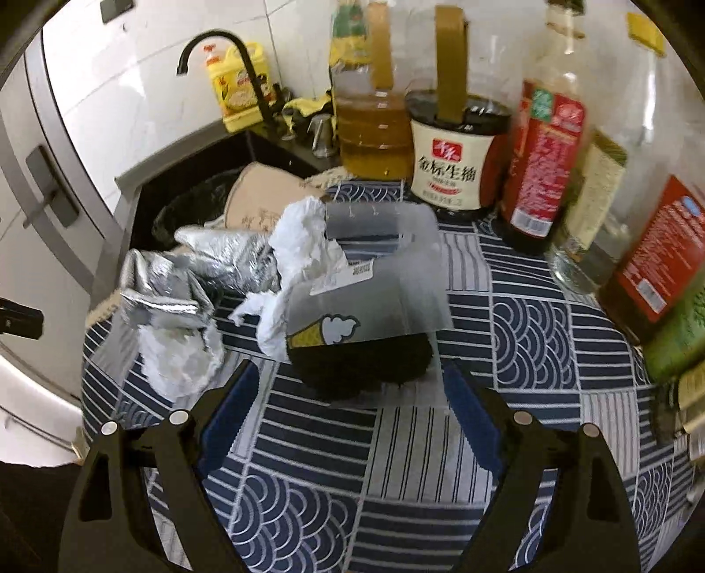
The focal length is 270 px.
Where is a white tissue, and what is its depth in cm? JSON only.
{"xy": [304, 255], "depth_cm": 14.9}
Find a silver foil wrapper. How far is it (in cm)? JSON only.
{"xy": [238, 261], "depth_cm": 18.7}
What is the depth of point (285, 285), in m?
0.142
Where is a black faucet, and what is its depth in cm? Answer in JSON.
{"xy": [263, 104], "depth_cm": 47.7}
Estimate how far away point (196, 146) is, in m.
0.550
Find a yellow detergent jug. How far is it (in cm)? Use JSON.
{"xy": [236, 98], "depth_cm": 48.9}
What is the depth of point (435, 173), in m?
0.213
